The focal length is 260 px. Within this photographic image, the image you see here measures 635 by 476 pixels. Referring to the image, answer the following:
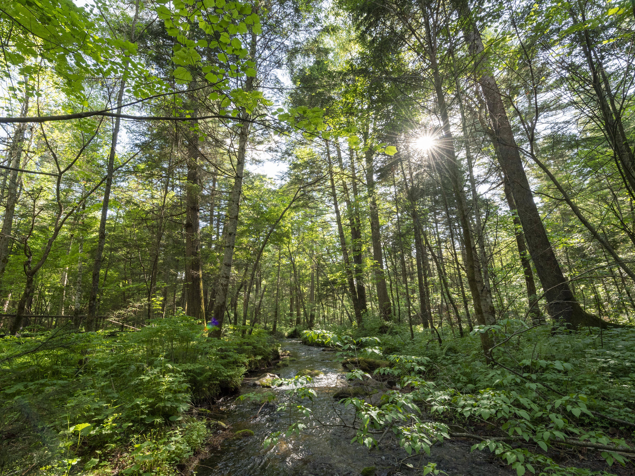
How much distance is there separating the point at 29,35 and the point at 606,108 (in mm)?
7129

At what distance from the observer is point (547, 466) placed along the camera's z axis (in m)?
2.58

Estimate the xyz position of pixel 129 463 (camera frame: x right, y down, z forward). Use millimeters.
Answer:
(-2407, 2872, 3293)

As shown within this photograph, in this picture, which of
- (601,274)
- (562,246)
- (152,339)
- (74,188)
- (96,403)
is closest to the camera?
(96,403)

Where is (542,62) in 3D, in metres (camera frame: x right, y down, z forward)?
(2.91, -2.27, 3.36)

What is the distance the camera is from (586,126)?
8.98m

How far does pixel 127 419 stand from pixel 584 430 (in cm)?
630

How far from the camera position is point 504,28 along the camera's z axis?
388cm

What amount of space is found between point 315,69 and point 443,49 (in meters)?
6.38

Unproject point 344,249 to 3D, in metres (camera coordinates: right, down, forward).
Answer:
(1.39, 0.57, 13.48)

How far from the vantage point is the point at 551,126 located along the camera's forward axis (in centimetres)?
468

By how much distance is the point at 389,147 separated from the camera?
2955mm

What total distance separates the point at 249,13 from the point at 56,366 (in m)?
6.48

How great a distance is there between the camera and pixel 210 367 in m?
5.87

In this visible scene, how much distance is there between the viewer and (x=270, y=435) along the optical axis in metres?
3.07

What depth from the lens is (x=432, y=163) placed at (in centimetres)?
566

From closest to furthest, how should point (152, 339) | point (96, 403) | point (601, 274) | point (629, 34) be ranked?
1. point (629, 34)
2. point (96, 403)
3. point (601, 274)
4. point (152, 339)

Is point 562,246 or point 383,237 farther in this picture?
point 383,237

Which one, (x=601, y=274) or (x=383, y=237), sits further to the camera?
(x=383, y=237)

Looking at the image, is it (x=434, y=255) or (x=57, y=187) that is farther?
(x=434, y=255)

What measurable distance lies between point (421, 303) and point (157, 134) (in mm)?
13050

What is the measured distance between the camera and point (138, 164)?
8310mm

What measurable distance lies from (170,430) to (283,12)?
1131cm
